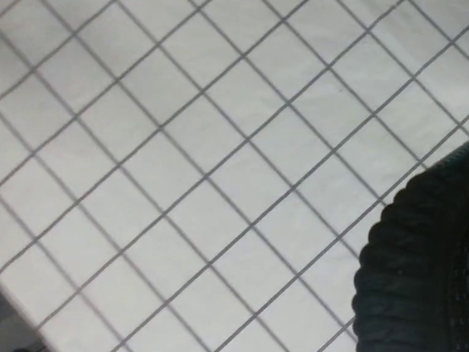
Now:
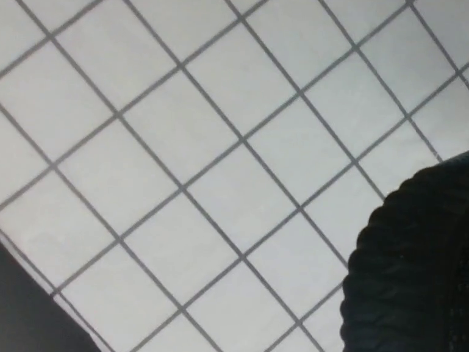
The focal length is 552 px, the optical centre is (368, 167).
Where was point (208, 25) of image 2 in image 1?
[176, 193]
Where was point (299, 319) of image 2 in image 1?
out of view
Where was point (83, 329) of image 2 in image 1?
out of view
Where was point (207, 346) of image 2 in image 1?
out of view
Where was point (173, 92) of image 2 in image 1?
[153, 244]
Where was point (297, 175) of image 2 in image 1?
[245, 300]
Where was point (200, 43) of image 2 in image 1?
[171, 206]
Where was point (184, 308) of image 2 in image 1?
out of view
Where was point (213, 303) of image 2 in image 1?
out of view
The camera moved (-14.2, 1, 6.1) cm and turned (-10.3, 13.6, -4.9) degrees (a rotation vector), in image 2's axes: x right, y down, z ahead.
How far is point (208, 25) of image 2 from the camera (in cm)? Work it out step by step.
Same point in image 1: (176, 193)
Lens distortion: small
Corrected for the turn = (176, 193) rotated by (10.3, -13.6, 4.9) degrees = (12, 65)
Parallax in x = 12 − 208 = -196 px
Pixels from centre = 12 − 368 = -356 px
Depth = (focal length × move right − pixels from centre × move ahead) / parallax = (552 × (-14.2) − (-356) × 6.1) / (-196) = (-7838.4 − (-2171.6)) / (-196) = -5666.8 / (-196) = 28.9 cm
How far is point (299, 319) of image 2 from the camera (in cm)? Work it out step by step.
Same point in image 1: out of view, so can't triangulate
Depth by eye ≈ 31.2 cm
